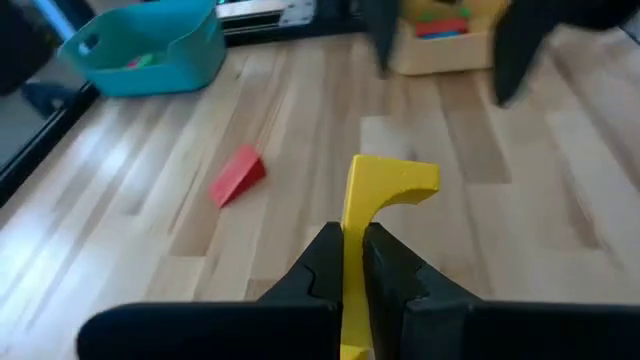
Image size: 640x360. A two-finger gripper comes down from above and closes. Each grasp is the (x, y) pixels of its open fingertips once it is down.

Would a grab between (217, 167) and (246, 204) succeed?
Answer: Yes

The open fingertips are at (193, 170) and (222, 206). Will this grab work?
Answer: No

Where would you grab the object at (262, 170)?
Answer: [[207, 175], [277, 175]]

